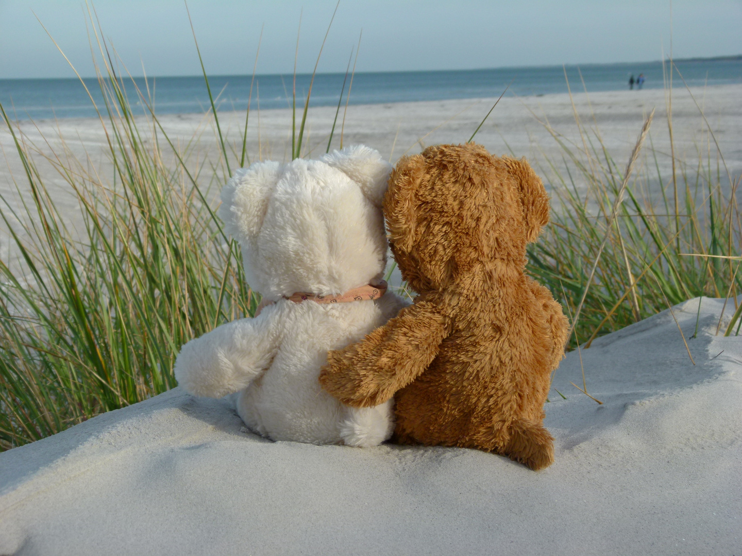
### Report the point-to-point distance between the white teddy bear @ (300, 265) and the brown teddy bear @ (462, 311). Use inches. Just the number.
5

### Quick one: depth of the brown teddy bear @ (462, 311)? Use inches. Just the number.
25

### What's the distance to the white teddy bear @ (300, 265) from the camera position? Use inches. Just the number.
25

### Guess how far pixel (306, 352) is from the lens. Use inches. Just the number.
26

